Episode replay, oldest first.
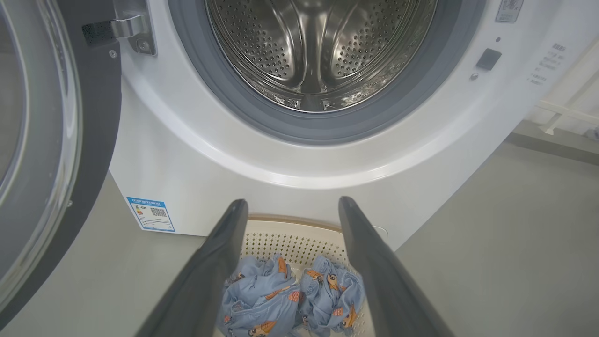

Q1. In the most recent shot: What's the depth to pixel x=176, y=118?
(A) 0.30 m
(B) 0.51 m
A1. (A) 0.30 m

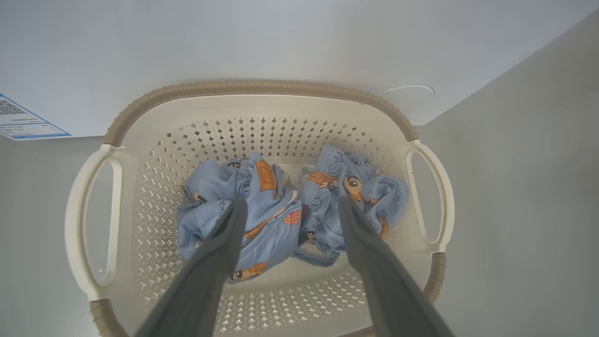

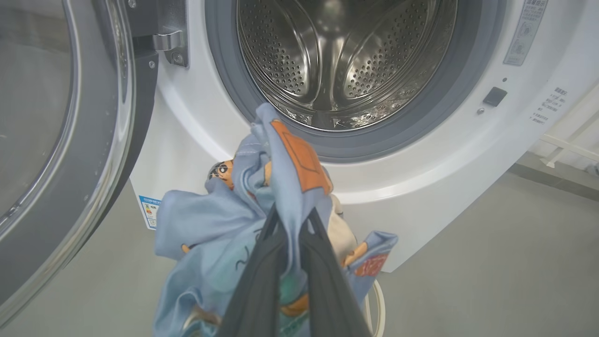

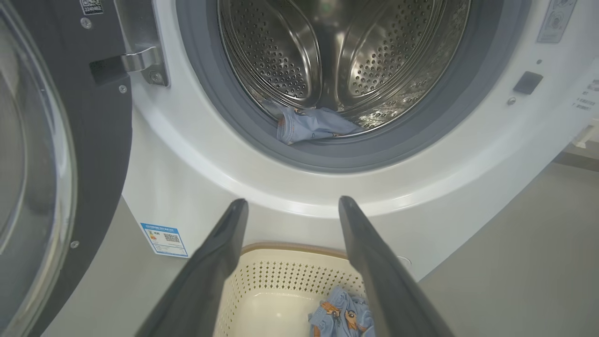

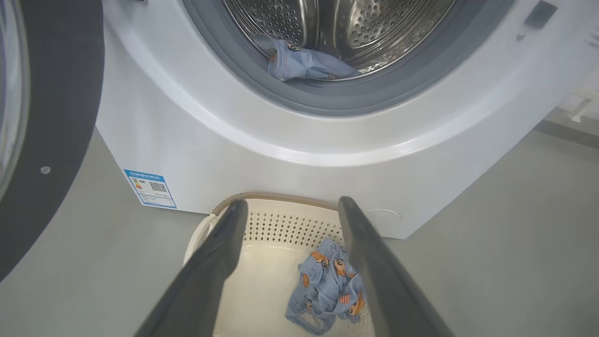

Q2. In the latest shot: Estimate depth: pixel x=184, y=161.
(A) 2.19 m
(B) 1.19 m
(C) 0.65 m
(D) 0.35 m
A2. (D) 0.35 m

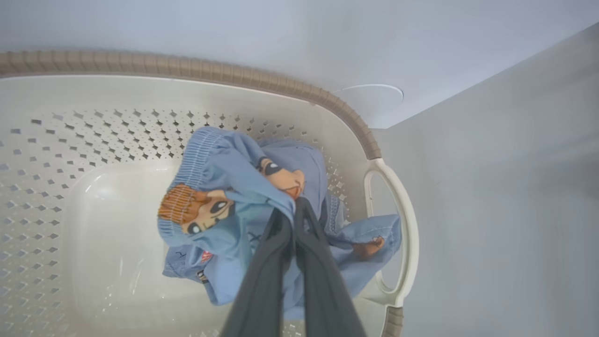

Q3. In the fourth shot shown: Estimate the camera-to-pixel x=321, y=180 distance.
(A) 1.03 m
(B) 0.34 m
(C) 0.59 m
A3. (B) 0.34 m

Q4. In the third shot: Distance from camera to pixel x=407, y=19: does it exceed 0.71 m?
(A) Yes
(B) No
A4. (B) No

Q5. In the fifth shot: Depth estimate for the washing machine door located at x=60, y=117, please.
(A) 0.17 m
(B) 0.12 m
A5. (A) 0.17 m

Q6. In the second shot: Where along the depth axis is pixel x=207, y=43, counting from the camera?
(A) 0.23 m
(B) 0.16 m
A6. (B) 0.16 m

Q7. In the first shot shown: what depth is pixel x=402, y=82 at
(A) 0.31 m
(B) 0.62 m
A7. (A) 0.31 m

